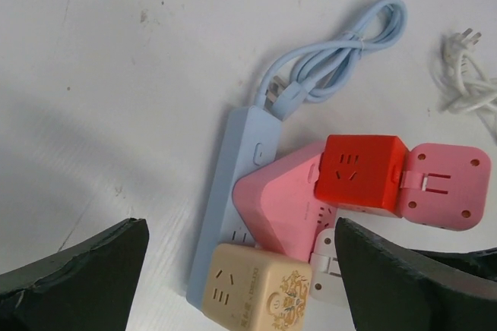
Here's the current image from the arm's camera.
Question: A hand sweeping in sideways from the right side of the frame would come level with which one first, the flat pink adapter located at (444, 186) or the pink wedge located at (281, 206)?
Answer: the flat pink adapter

Question: Sliding the red cube located at (360, 171) straight sideways in the image until it meets the pink wedge located at (281, 206), which direction would it travel: right or left?
Answer: left

Question: If paper is unrolled rightward across the image from beyond both, which of the beige cube located at (257, 292) or the red cube located at (360, 171) vanishes under it second?
Answer: the red cube

Question: If the camera swivels sideways, in which direction, right or left, does the flat pink adapter located at (444, 186) get centred before it is lost?
Answer: right

Question: Would a line sliding down from the top of the photo reach the red cube located at (360, 171) before the beige cube located at (257, 292)?
Answer: yes

